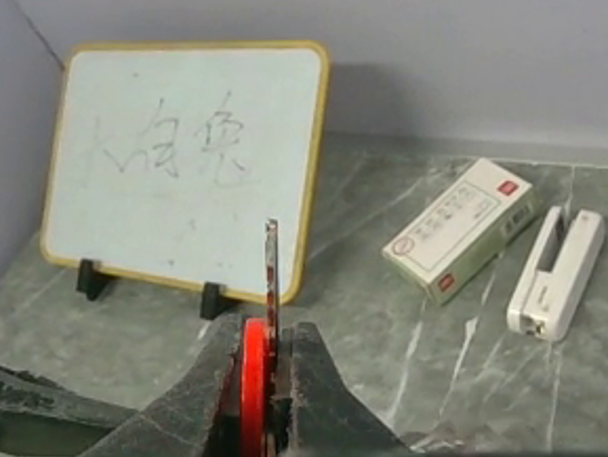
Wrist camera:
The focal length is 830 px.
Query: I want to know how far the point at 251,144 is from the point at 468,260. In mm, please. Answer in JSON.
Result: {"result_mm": 201}
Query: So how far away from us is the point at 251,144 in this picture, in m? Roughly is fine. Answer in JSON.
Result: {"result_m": 0.68}
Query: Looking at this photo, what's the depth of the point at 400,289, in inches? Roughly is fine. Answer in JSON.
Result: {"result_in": 26}
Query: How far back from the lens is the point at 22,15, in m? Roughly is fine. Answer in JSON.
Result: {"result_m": 0.88}
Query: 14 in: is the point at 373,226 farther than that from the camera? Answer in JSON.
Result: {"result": true}
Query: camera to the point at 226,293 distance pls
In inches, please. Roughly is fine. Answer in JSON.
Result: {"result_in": 27}
